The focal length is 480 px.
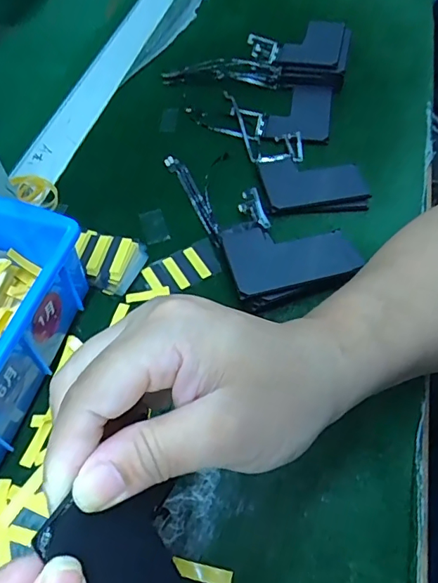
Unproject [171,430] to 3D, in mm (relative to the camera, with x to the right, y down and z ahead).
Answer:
(-15, 45, 155)

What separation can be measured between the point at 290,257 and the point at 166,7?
41.4 cm

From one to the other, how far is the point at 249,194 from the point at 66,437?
0.242 m

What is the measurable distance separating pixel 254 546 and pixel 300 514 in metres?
0.028

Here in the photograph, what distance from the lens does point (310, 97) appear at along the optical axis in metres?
0.448

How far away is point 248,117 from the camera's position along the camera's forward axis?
17.22 inches

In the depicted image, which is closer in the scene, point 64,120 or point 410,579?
point 410,579

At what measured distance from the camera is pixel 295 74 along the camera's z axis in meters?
0.455

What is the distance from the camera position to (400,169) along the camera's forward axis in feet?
1.291

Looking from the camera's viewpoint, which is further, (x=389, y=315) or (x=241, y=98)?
(x=241, y=98)

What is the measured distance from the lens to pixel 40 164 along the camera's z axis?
0.415m

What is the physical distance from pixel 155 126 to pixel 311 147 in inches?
5.66

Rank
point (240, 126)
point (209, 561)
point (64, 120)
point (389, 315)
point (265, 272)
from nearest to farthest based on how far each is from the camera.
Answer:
point (389, 315)
point (209, 561)
point (265, 272)
point (240, 126)
point (64, 120)

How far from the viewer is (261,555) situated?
0.234m

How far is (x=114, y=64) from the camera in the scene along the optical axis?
1.660 ft

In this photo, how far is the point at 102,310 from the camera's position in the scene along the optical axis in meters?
0.324

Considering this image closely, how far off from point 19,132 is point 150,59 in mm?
1649

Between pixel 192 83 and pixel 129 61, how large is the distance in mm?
85

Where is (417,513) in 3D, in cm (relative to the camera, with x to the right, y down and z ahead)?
(10.1, 11.2, 24.2)

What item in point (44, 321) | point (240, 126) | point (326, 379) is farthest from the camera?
point (240, 126)

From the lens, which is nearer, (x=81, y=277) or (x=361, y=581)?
(x=361, y=581)

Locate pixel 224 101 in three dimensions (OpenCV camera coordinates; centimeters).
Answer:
(0.5, -17.9, 45.4)

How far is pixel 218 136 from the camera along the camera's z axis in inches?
16.58
